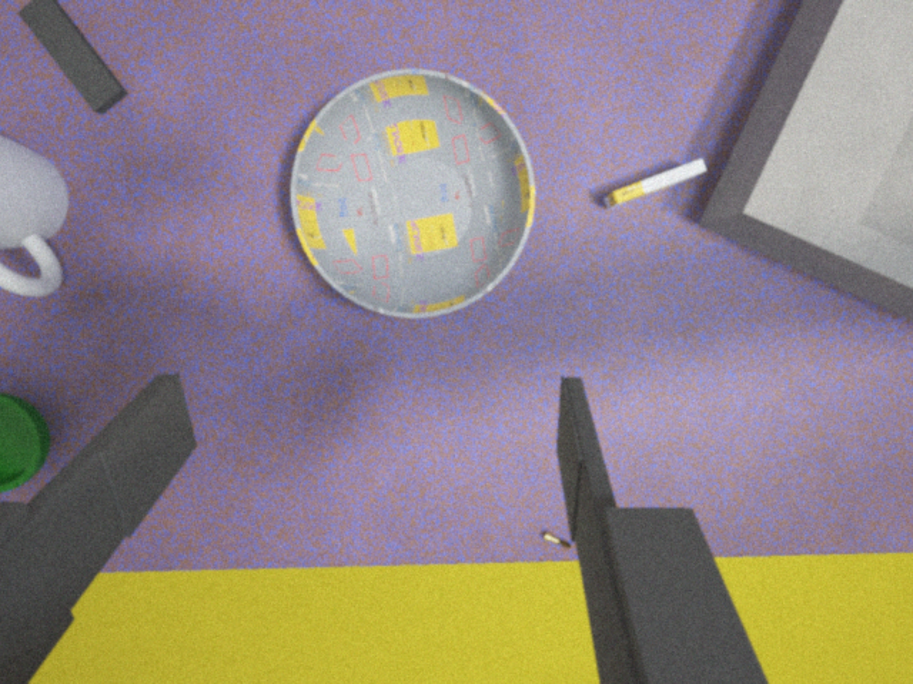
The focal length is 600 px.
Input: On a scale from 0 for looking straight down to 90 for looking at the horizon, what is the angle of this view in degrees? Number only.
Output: 7
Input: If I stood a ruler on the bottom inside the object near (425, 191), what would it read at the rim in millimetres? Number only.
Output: 52
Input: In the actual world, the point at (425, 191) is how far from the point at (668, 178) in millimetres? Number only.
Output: 142
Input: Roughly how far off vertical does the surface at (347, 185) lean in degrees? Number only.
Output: 48
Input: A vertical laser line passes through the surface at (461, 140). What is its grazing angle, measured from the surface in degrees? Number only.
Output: 48
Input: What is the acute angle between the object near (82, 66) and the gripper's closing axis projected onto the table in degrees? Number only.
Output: 53
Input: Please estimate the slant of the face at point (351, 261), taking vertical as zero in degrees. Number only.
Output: 37
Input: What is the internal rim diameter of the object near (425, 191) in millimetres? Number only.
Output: 124
